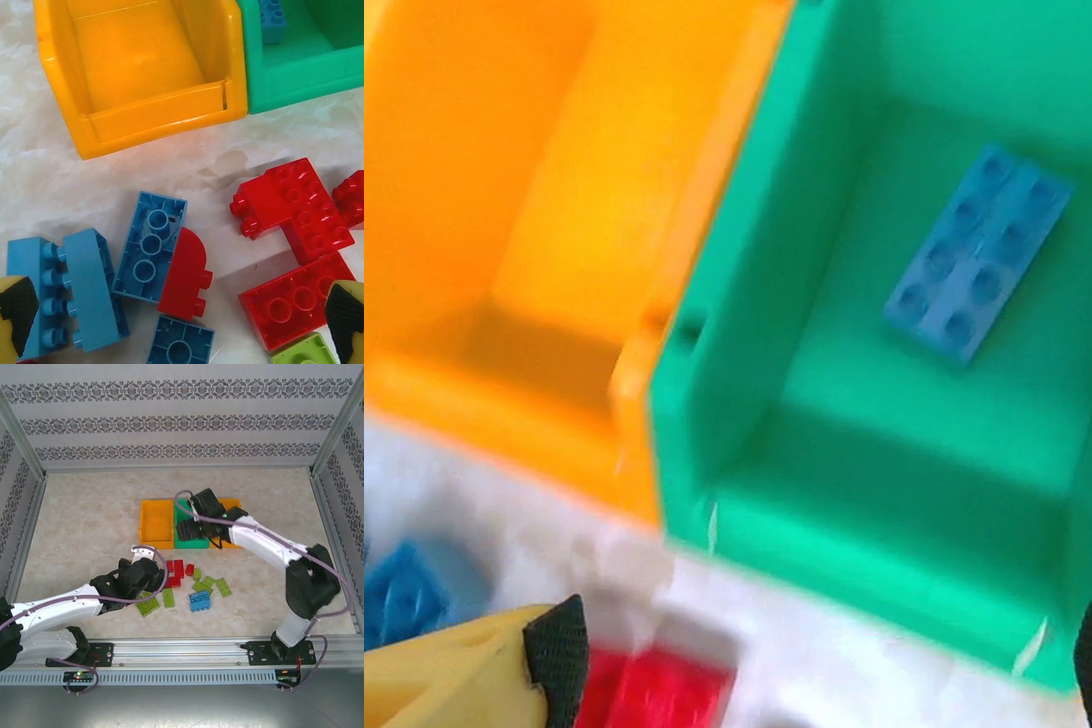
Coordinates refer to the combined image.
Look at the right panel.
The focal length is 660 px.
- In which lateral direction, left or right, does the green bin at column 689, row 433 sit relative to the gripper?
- I'm going with left.
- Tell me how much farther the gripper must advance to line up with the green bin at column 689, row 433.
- Around 69 mm forward.
